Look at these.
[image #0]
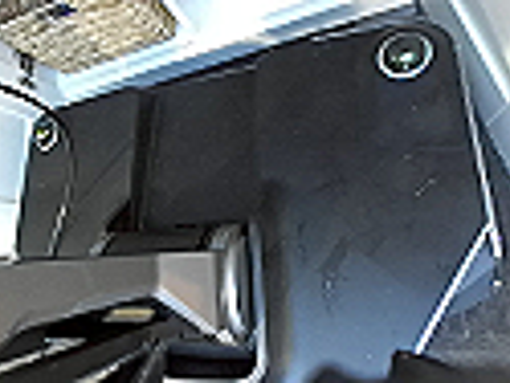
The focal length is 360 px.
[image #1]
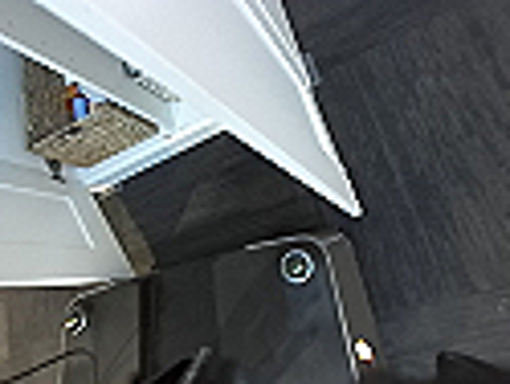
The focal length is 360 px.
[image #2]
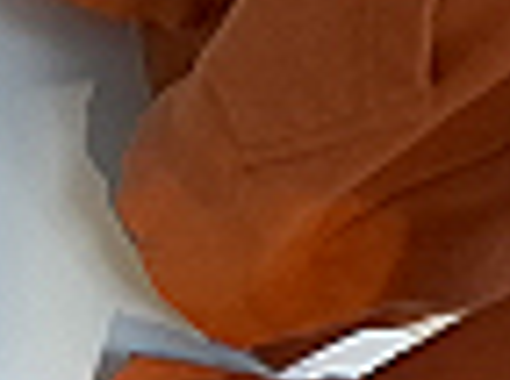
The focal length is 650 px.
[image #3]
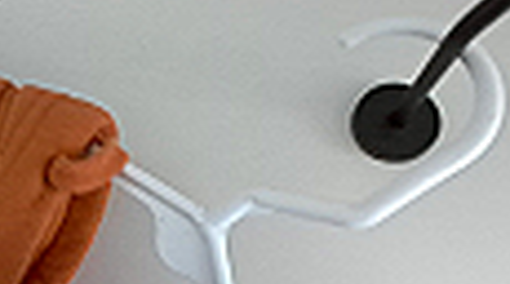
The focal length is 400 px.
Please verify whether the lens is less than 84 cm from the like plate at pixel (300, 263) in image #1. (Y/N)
Y
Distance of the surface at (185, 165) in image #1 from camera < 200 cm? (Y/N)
Y
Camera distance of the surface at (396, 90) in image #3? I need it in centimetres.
Roughly 23.1 cm
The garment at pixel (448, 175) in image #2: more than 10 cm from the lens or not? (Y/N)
Y
